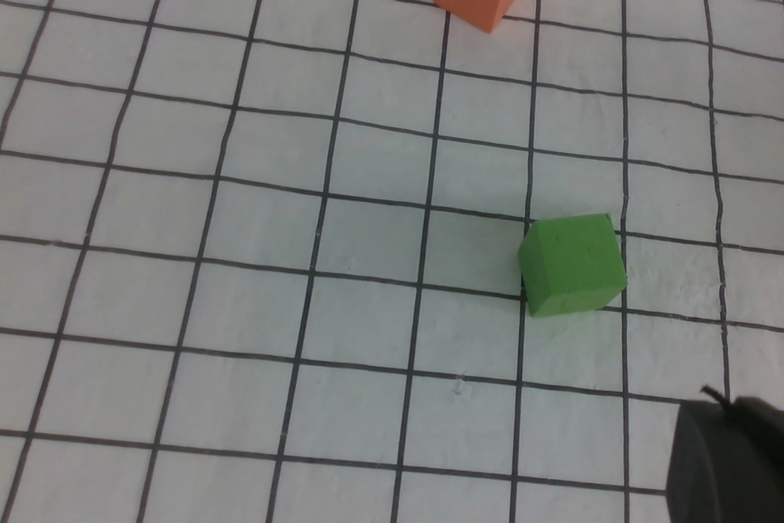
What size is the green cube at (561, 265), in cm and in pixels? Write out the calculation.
Actual size ≈ 4.5 cm
Opposite edges: (521, 271), (621, 257)
Apparent size = √((621 − 521)² + (271 − 257)²) = 101 px
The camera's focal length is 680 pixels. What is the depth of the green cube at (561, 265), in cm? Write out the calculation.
Distance = focal length × actual size / apparent size = 680 × 4.5 / 101 = 30.3 cm
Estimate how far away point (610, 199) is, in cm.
33.9
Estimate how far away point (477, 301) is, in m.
0.31
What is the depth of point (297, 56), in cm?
34.1
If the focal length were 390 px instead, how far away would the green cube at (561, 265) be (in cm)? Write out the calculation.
Distance = focal length × actual size / apparent size = 390 × 4.5 / 101 = 17.4 cm
